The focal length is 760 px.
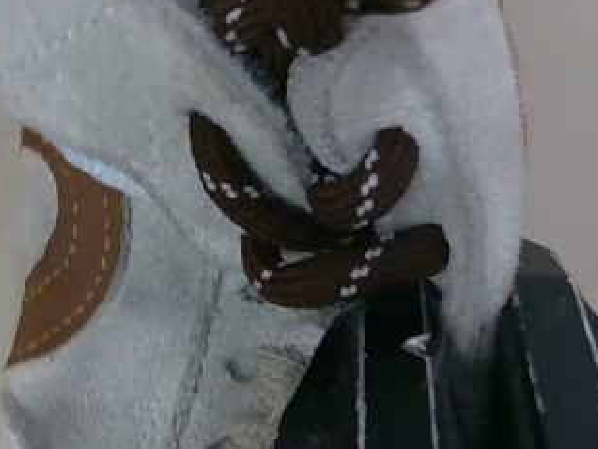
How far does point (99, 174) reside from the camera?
92 mm

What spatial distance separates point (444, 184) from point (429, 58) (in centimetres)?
1.2

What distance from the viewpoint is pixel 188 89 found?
78 mm

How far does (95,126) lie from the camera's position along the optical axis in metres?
0.082

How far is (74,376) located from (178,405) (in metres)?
0.015

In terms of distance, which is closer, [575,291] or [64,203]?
[575,291]

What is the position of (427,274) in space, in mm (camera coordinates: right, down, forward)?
(12, 5, 73)

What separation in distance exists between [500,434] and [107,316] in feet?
0.166

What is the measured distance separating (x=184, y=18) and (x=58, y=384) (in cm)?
5.0

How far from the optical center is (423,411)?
0.210 ft

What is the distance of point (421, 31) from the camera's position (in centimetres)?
6.8

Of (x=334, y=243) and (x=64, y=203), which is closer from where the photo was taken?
(x=334, y=243)

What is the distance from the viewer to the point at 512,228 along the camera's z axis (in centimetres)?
7.2

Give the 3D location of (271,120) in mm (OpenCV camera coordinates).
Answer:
(-3, -10, 75)

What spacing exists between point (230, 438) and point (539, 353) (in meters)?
0.042

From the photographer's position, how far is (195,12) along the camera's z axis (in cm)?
7.6

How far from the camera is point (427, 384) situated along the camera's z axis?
66mm

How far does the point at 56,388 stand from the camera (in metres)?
0.099

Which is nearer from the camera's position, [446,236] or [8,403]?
[446,236]

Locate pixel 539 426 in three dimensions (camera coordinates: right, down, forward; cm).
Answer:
(2.0, 1.7, 6.2)
